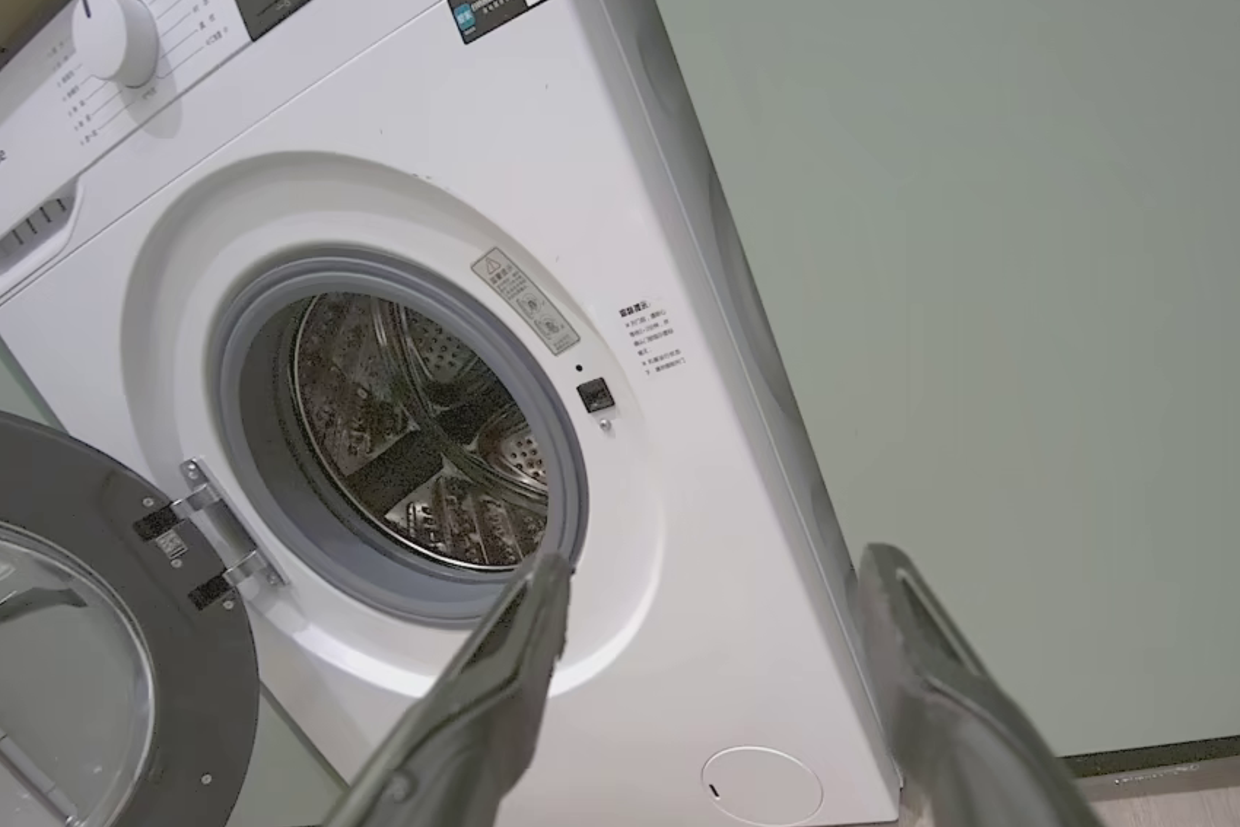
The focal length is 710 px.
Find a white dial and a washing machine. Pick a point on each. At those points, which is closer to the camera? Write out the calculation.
White dial: pixel (115, 32), depth ≈ 43.0 cm
Washing machine: pixel (323, 196), depth ≈ 48.0 cm
Depths: 43.0 < 48.0
Closer: white dial
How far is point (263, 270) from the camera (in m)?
0.521
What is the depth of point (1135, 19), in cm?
35.0
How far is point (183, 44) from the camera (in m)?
0.444
